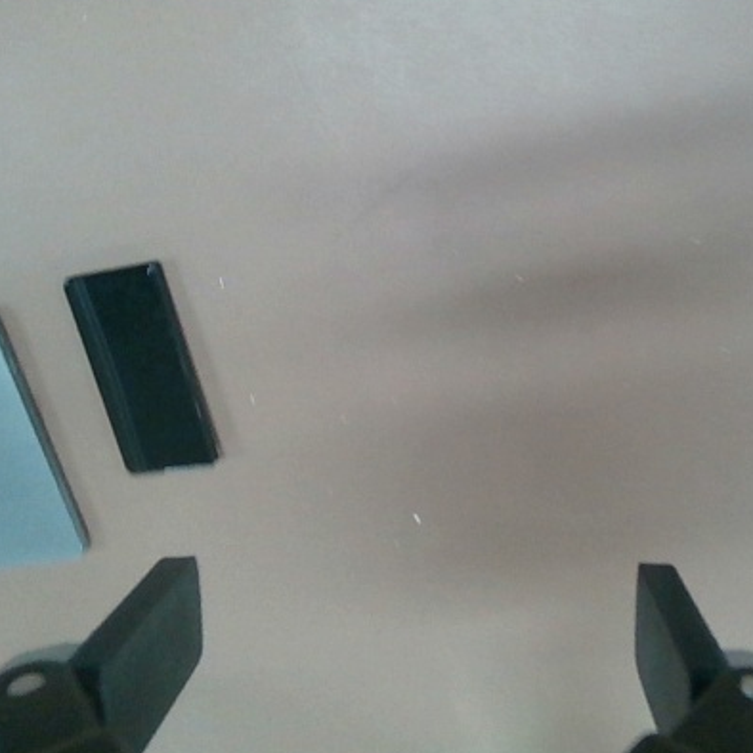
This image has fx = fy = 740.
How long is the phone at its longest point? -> ~6.1 inches.
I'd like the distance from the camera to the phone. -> ~21.1 inches.
